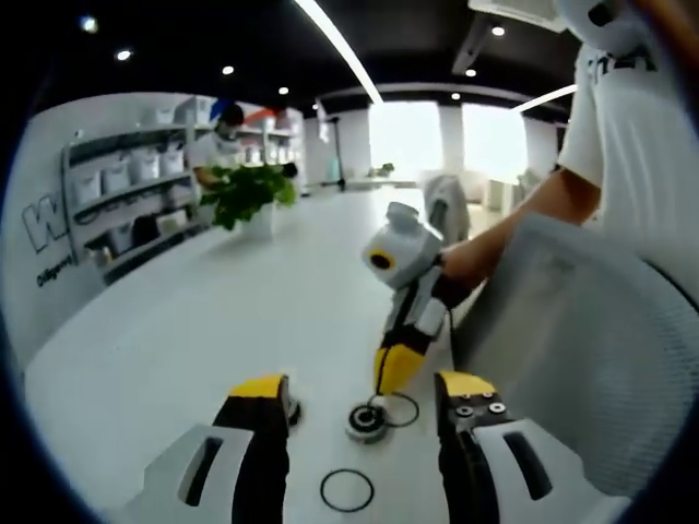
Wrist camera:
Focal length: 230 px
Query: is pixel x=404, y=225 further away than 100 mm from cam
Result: yes
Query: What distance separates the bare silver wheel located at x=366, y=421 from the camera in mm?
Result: 173 mm.
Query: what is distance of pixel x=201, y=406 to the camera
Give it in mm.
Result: Close to 194 mm.
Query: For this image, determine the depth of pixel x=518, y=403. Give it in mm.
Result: It's about 148 mm away.
